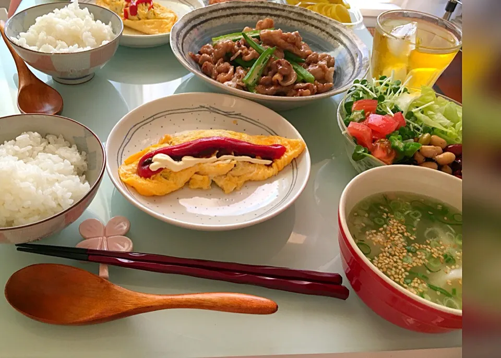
> Can you estimate how long the small plate with tamagoyaki at x=211, y=168 is, in m?
Approx. 0.165 m
> Tell me the distance from the camera to the small plate with tamagoyaki at x=211, y=168. (Unit: m)
Approx. 0.454 m
> Is the red chopstick at x=193, y=270 more than 0.02 m wide, edge to edge? Answer yes or no.
No
> For my lab report, what is the width of the red soup bowl at x=374, y=277, in m?
Approx. 0.103 m
> Whats the length of the red chopstick at x=193, y=270
(Unit: m)
Approx. 0.223 m
> Report the longest visible dimension of the omelette at x=206, y=162. (Unit: m)
Approx. 0.148 m
> What size is the wooden spoon bowl at x=105, y=297 along its longest edge, in m?
Approx. 0.171 m
